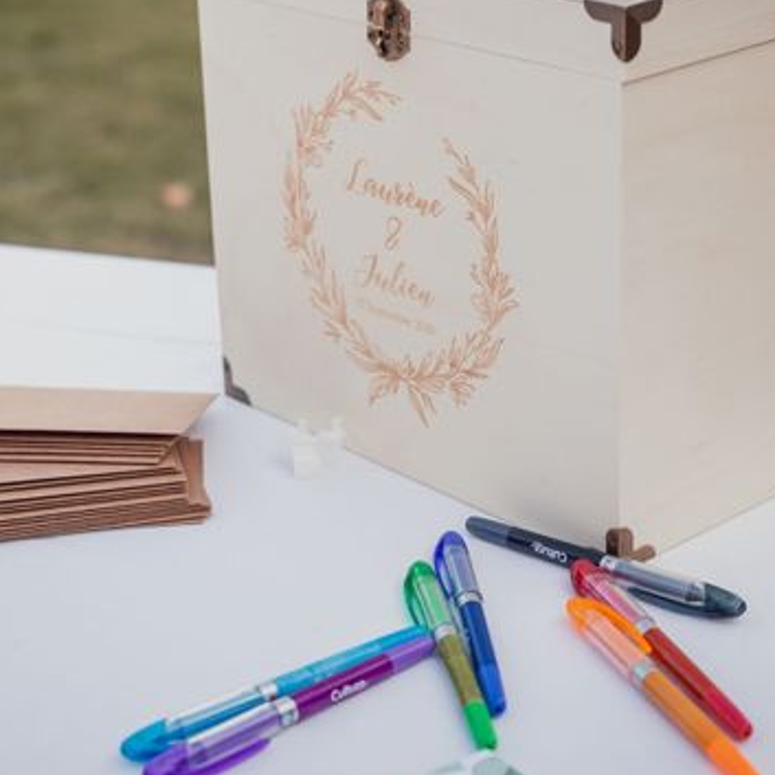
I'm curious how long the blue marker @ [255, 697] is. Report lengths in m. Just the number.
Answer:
0.139
